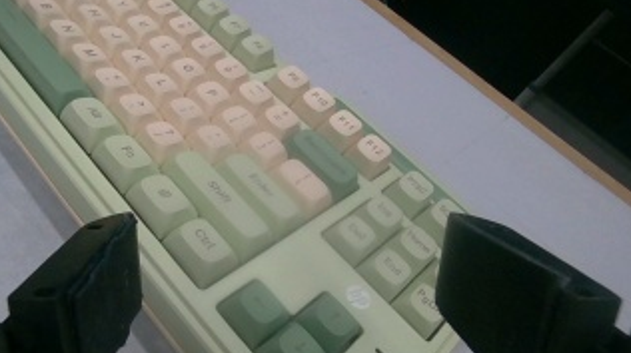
Prompt: how wide would u say the Ctrl key seen at (200,252) is
Response: 2.1cm

Prompt: What's the depth of the keyboard seen at (176,128) in this frame?
[A] 18.6cm [B] 11.8cm [C] 29.3cm
Response: A

Prompt: Compare the depth of the Ctrl key seen at (200,252) and the green space bar seen at (54,80); which is closer to the camera?
[A] the Ctrl key [B] the green space bar
Response: A

Prompt: I'm wondering how far the Ctrl key seen at (200,252) is from the green space bar seen at (54,80).
[A] 5.9cm [B] 15.7cm [C] 9.6cm [D] 3.6cm
Response: C

